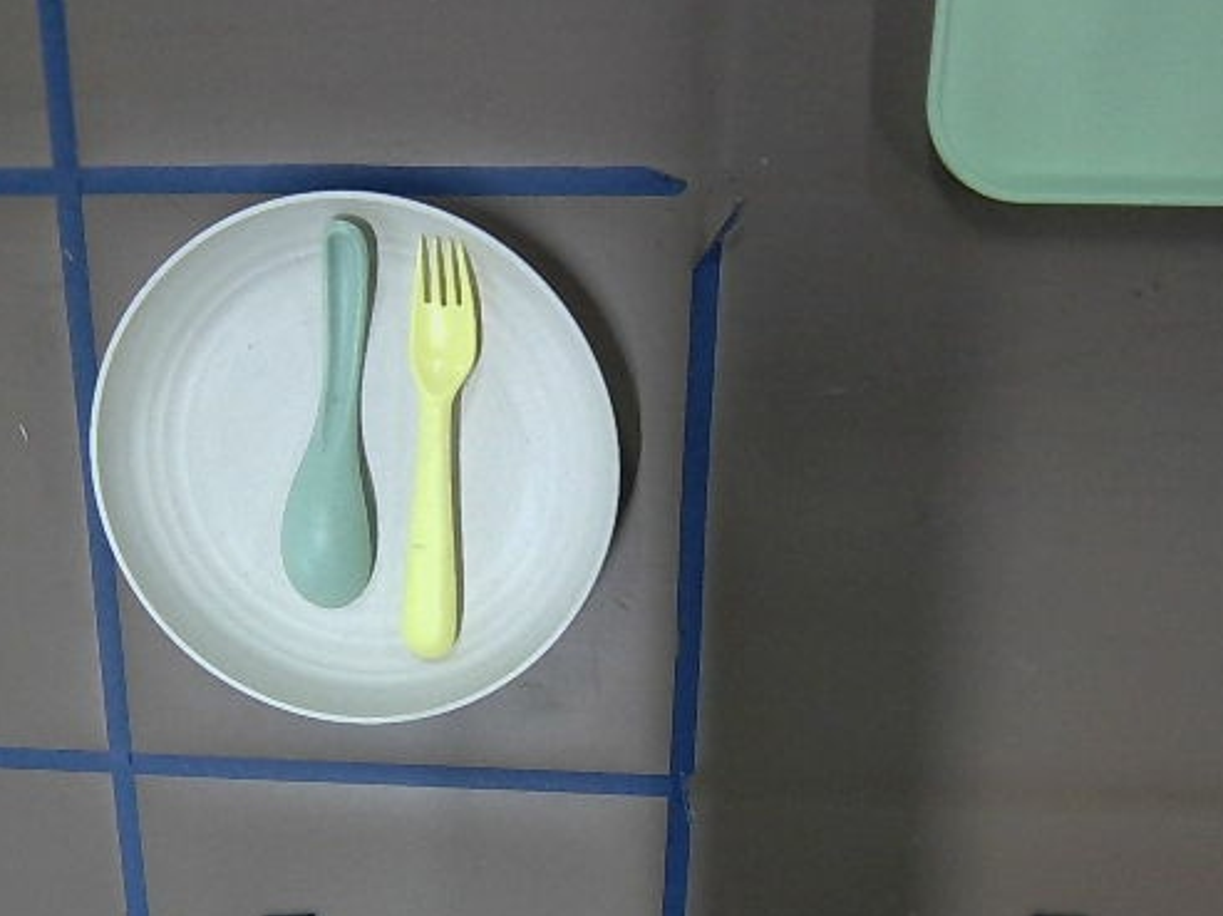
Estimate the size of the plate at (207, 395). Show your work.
Real size ≈ 20.7 cm
Edges: (354, 194), (354, 721)
Size in the image = 721 - 194 = 527 px
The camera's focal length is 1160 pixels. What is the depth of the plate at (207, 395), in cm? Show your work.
Depth = focal length × real size / size in the image = 1160 × 20.7 / 527 = 45.6 cm
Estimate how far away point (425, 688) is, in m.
0.478
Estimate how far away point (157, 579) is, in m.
0.463
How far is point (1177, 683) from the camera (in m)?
0.459
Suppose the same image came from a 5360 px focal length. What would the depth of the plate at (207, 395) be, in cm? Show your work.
Depth = focal length × real size / size in the image = 5360 × 20.7 / 527 = 210.5 cm
